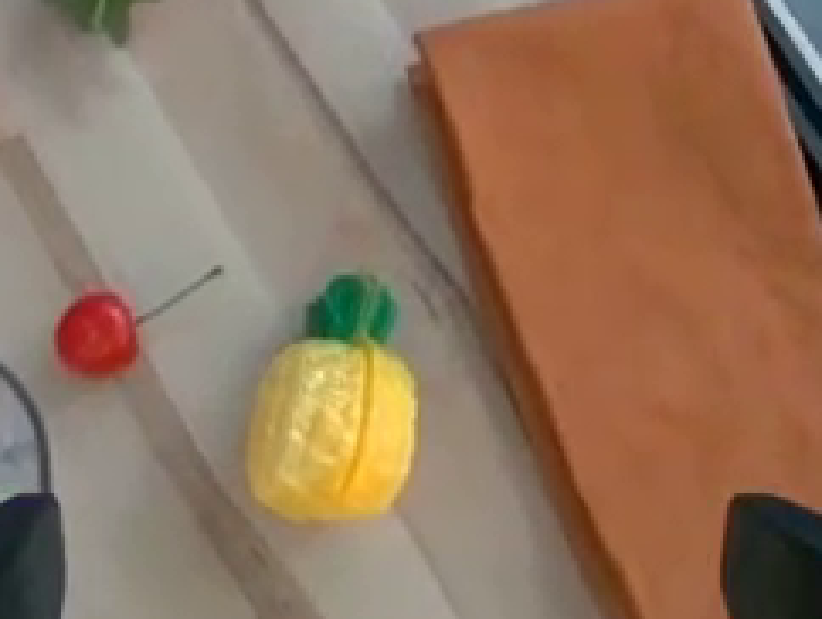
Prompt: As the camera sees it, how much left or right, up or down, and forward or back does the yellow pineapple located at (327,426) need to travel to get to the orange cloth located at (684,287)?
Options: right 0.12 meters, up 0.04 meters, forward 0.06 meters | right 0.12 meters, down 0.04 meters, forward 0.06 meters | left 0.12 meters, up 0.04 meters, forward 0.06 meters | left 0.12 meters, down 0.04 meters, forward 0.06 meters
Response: right 0.12 meters, up 0.04 meters, forward 0.06 meters

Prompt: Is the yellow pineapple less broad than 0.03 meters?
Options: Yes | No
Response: No

